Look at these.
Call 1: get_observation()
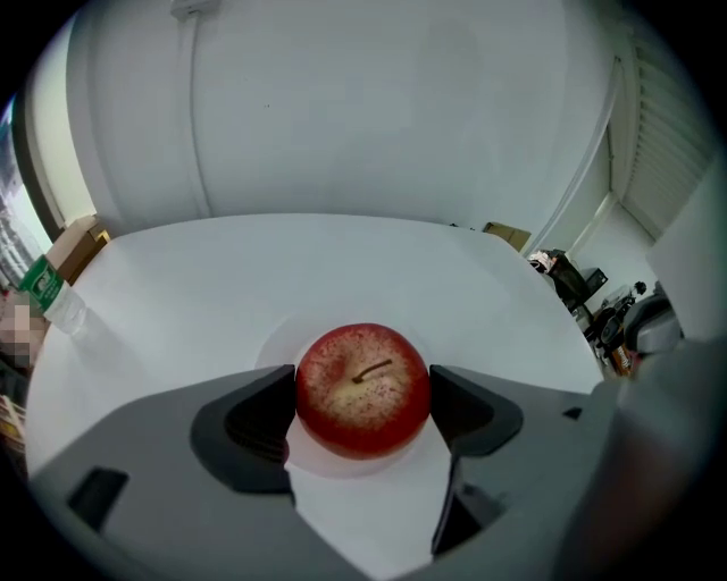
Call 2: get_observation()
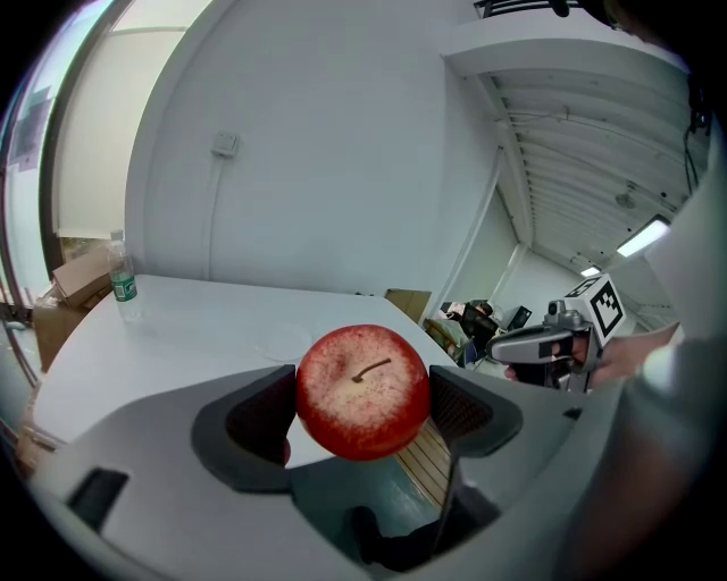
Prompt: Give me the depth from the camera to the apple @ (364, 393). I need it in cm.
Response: 7.7

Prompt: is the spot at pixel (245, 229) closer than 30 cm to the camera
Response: No.

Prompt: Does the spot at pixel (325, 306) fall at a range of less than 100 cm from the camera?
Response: Yes.

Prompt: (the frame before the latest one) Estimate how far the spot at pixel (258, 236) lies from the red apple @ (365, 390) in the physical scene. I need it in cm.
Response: 26.5

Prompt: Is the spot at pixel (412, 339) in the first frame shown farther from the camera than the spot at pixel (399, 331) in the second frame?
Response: No.

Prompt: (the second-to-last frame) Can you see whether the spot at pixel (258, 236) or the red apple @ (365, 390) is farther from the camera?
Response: spot at pixel (258, 236)

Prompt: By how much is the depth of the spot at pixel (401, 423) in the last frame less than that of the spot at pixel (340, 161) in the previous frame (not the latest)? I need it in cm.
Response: 26.6

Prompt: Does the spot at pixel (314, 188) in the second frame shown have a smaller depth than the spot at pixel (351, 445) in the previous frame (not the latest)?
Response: No.

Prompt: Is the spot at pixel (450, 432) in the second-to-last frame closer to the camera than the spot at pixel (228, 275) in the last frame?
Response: Yes.

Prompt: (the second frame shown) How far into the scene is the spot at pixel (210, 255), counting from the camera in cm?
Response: 51.9

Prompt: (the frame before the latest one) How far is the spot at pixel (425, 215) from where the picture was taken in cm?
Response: 52.7

